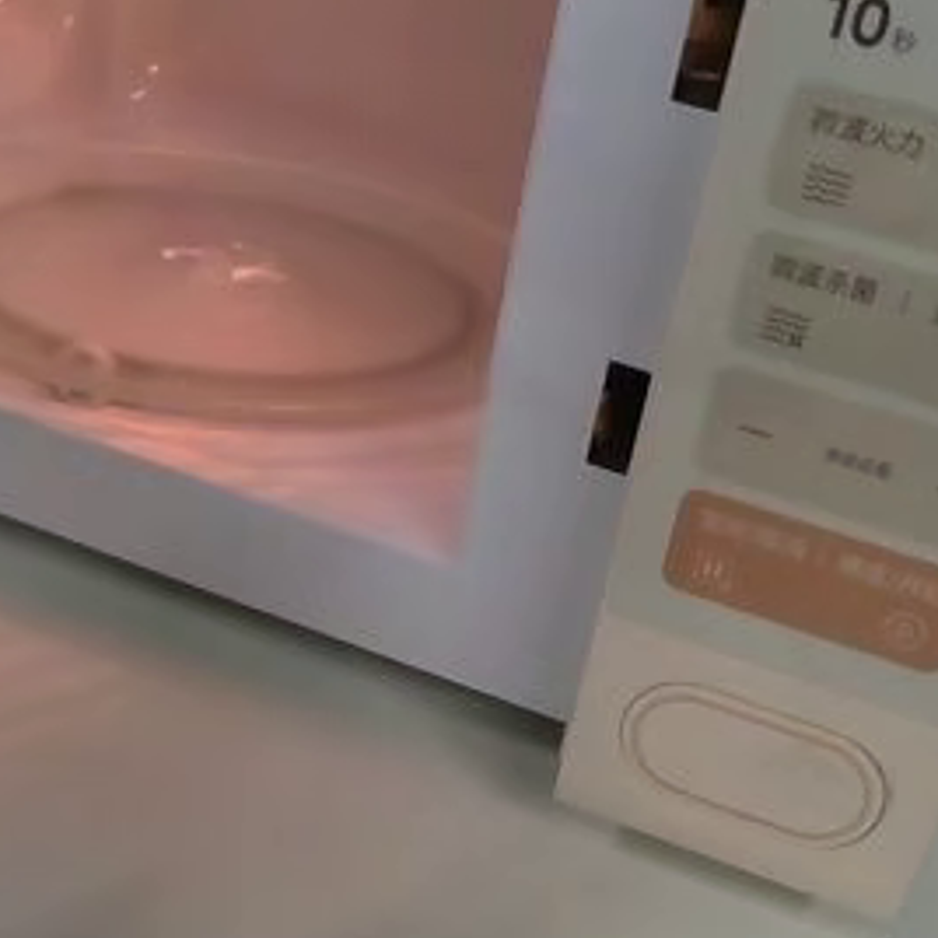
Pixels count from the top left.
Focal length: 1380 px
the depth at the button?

Around 11.6 inches.

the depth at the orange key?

Around 10.8 inches.

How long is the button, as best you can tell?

Around 2.3 inches.

